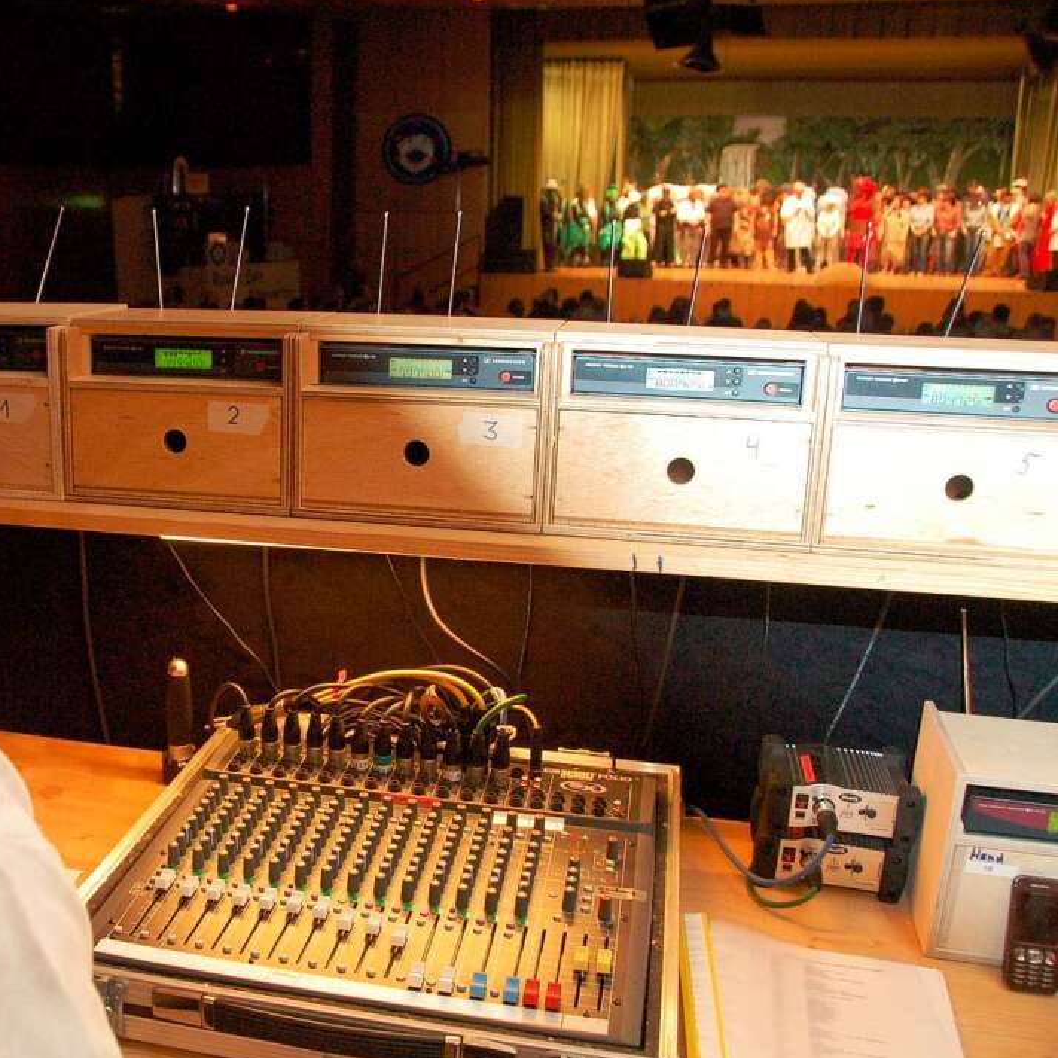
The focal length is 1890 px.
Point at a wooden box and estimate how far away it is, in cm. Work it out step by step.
Location: (685, 433)
Edges: (551, 424), (813, 436)
Size in pixels = sqrt((813 - 551)^2 + (436 - 424)^2) = 262 px
Physical size ≈ 27.8 cm
Distance = focal length * physical size / size in pixels = 1890 * 27.8 / 262 = 200.5 cm
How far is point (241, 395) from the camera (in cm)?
209.4
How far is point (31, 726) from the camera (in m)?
2.590
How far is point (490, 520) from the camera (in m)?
2.067
